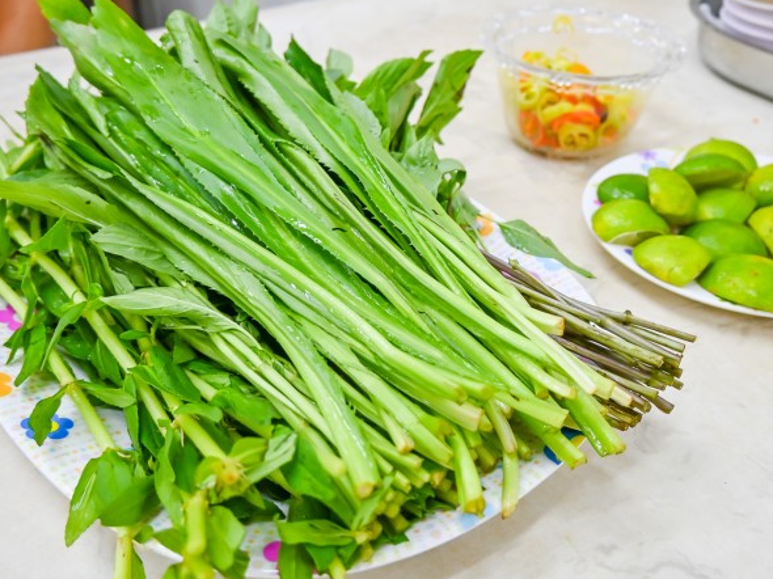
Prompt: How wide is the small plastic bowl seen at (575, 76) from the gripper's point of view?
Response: Approx. 0.111 meters

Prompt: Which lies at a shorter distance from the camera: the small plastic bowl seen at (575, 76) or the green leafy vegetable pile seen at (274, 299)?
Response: The green leafy vegetable pile

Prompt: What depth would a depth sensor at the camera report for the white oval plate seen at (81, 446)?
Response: Approx. 0.364 meters

